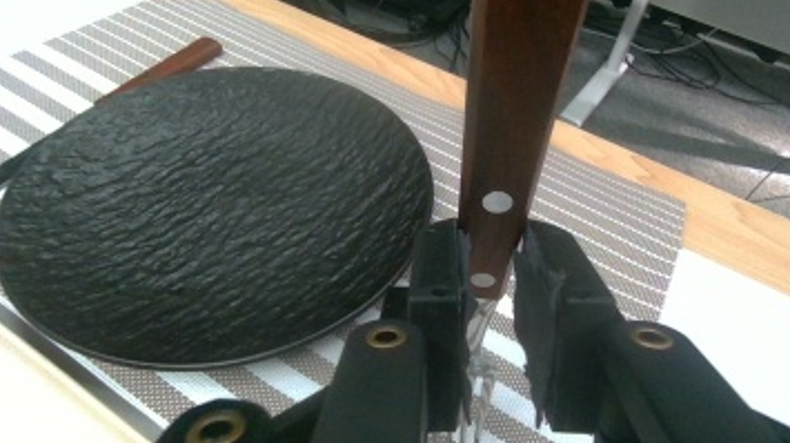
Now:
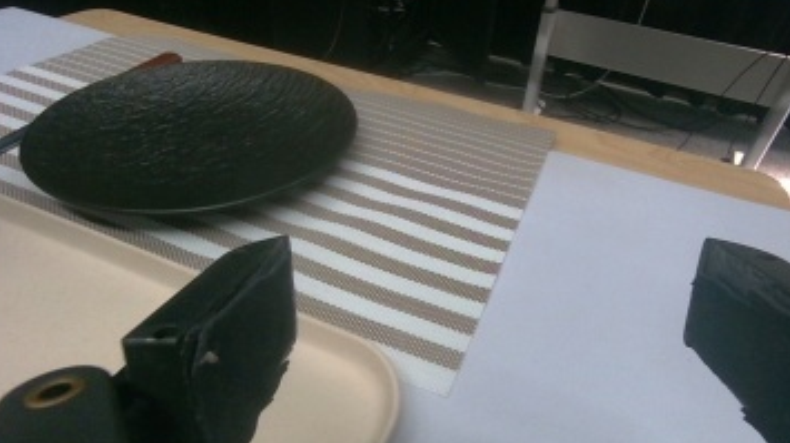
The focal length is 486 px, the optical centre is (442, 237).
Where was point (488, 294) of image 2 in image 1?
out of view
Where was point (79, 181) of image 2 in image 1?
[64, 280]
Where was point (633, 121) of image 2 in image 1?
[732, 90]
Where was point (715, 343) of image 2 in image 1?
on the gripper
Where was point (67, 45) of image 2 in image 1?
[91, 12]
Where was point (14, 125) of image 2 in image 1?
[10, 148]
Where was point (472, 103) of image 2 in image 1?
[577, 135]
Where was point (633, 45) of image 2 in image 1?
[756, 3]
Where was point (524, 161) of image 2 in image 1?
[645, 266]
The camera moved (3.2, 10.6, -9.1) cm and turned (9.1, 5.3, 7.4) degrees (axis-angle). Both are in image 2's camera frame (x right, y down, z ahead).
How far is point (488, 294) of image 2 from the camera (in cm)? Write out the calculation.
Same point in image 1: out of view, so can't triangulate
Depth by eye ≈ 26.4 cm
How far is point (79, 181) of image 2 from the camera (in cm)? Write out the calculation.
Same point in image 1: (64, 280)
Lens distortion: small
Without the rotation = (64, 280) rotated by (-9.1, -5.3, -7.4) degrees = (-15, 425)
Parallax in y = 425 − 181 = 244 px
Pixels from centre = 425 − 237 = 188 px
Depth = (focal length × move down − pixels from centre × move ahead) ÷ parallax = (486 × 10.6 − 188 × (-9.1)) ÷ 244 = (5151.6 − (-1710.8)) ÷ 244 = 6862.4 ÷ 244 = 28.1 cm
